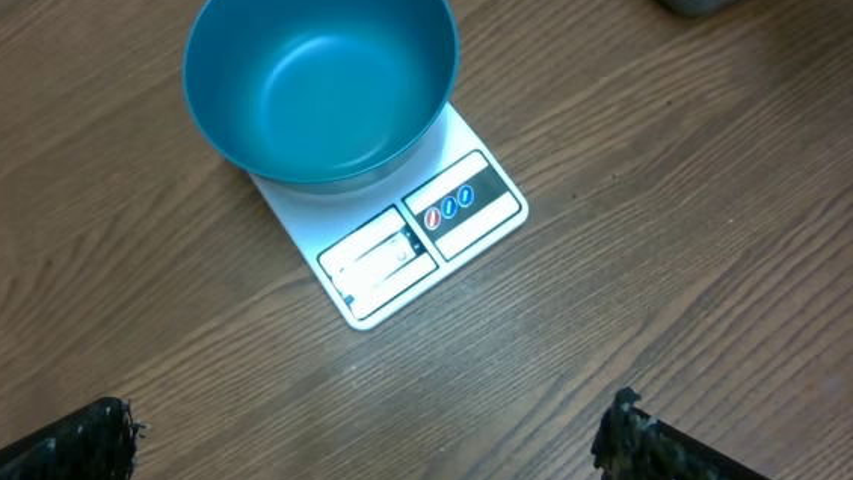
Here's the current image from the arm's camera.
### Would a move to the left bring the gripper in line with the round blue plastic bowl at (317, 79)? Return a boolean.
true

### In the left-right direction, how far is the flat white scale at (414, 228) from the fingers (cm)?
right 3.0 cm

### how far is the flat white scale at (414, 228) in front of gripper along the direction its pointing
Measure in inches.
9.8 in

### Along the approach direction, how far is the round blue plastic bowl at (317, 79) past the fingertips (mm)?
309 mm

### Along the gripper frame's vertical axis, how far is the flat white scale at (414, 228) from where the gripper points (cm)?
down 6.6 cm

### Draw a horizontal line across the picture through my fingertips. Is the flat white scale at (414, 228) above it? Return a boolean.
true

